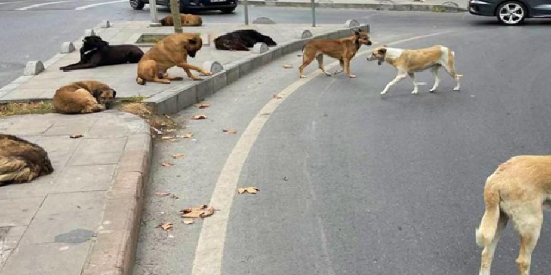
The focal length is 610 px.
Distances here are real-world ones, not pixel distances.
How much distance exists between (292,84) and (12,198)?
223 inches

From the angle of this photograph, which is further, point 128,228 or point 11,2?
point 11,2

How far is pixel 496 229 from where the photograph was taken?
323 centimetres

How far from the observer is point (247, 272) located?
374 cm

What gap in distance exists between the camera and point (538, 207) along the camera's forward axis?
313 centimetres

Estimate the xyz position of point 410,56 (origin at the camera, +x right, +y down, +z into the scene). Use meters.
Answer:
(1.83, -1.09, 8.29)

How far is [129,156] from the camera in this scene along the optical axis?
539 centimetres

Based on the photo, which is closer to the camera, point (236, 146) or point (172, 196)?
point (172, 196)

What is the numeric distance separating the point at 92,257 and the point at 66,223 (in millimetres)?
599

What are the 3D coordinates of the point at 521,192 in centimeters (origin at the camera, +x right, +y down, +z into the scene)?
(125, 28, 311)

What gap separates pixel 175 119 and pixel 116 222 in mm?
3669

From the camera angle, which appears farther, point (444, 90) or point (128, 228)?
point (444, 90)

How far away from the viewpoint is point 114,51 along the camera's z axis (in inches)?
404

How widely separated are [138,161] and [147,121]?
5.15 feet

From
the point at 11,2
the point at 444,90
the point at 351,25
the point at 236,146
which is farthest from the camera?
the point at 11,2

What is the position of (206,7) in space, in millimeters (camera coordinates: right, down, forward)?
(-2332, -4384, 20709)

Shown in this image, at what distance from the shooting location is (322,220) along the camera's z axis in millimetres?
4434

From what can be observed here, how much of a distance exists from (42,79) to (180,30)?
442cm

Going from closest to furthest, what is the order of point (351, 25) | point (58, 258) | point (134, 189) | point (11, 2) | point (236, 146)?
point (58, 258), point (134, 189), point (236, 146), point (351, 25), point (11, 2)

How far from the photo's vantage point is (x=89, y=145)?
5.80m

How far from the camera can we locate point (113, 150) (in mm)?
5637

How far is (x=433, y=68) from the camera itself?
8.54 meters

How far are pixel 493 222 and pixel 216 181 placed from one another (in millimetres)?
2680
